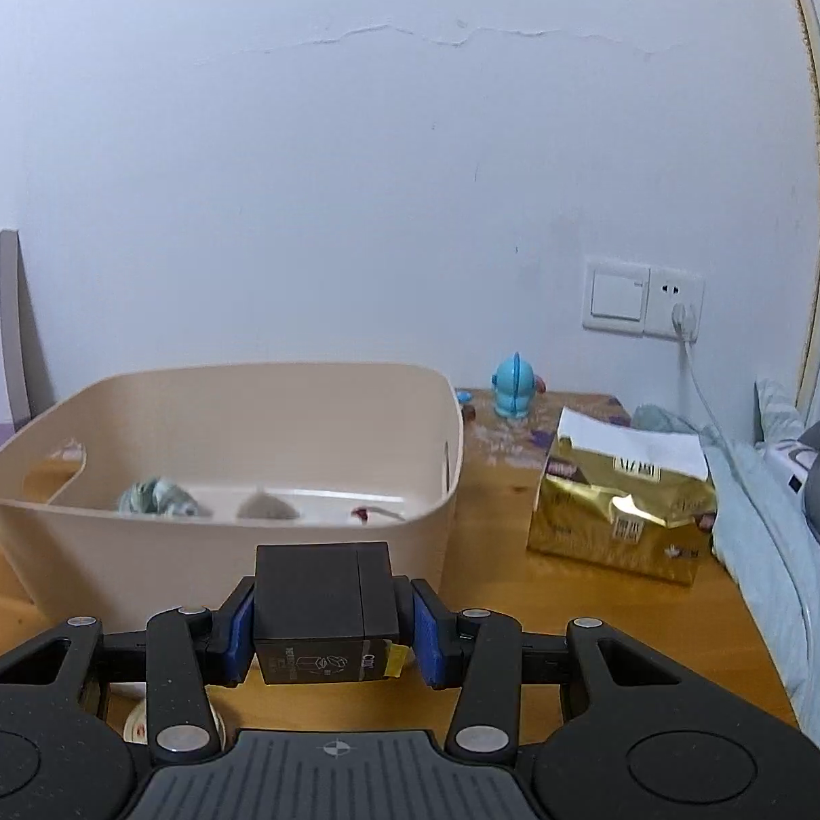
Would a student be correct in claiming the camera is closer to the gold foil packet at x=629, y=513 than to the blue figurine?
yes
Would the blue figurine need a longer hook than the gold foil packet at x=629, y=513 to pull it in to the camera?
yes
